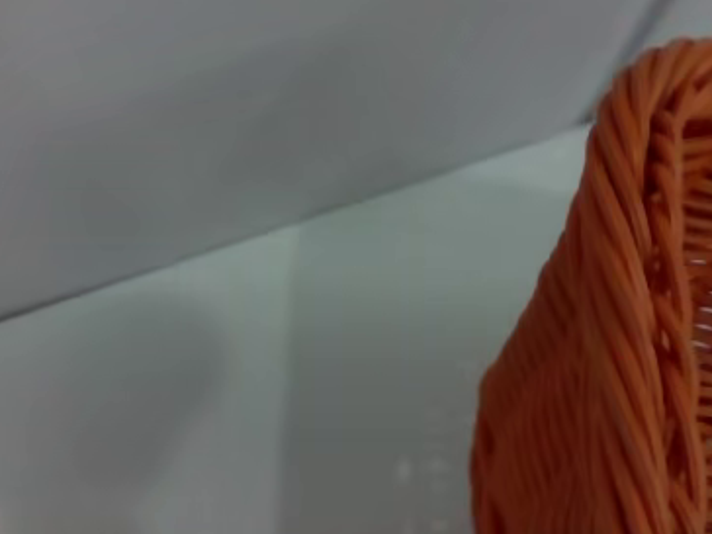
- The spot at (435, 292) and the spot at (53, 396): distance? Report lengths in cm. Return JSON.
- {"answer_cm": 12.2}
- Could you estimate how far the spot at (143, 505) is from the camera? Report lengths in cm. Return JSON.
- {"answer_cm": 32.1}
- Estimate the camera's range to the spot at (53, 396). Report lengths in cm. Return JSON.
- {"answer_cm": 33.0}
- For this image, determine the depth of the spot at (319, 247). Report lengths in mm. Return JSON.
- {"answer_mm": 374}
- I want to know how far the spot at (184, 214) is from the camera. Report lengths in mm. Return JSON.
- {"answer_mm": 341}
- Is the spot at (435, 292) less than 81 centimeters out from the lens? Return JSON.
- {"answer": true}
